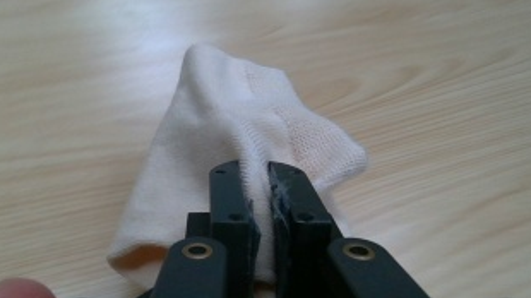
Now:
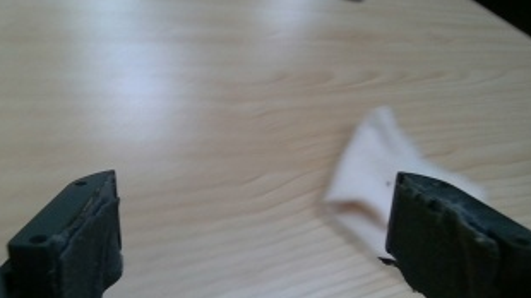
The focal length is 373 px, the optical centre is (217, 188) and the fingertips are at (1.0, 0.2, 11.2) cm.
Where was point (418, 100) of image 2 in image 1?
[477, 102]
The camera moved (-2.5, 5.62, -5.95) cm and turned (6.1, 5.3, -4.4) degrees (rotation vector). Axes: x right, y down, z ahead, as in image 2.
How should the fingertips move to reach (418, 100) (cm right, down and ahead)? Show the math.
In image 1: (477, 102)
Lens distortion: small
With the camera's turn undone = (477, 102) rotated by (-6.1, -5.3, 4.4) degrees = (429, 164)
Parallax in y = 164 - 100 = 64 px
Pixels from centre = 164 - 188 = -24 px
Depth = (focal length × move down - pixels from centre × move ahead) / parallax = (373 × 5.62 - (-24) × (-5.95)) / 64 = (2096.26 - 142.8) / 64 = 1953.46 / 64 = 30.5 cm
Right of the camera = (x - centre x) × depth / focal length = (418 - 217) × 30.5 / 373 = 16.4 cm
Down from the camera = (y - centre y) × depth / focal length = (100 - 188) × 30.5 / 373 = -7.2 cm
From the fingertips = (right, down, depth) - fingertips = (16.4, -7.2, 30.5) - (1.0, 0.2, 11.2) = (15.4, -7.4, 19.3) cm
Between the fingers? no
